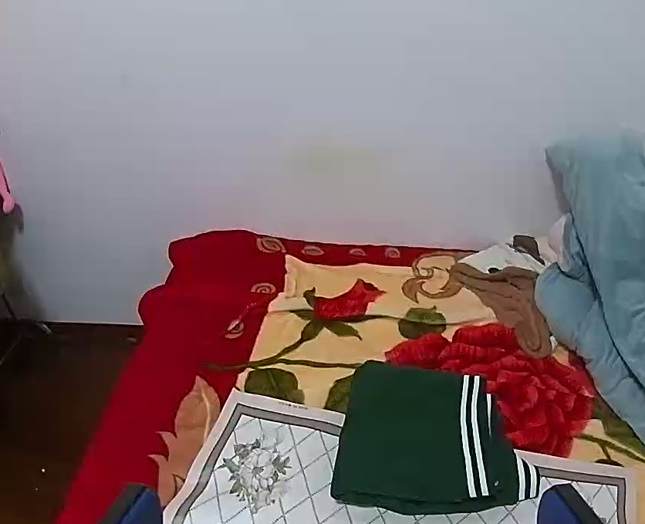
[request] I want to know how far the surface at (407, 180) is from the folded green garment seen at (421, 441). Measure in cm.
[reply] 75.8
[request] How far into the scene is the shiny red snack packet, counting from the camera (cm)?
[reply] No shiny red snack packet in this image.
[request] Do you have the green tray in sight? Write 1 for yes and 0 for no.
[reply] 0
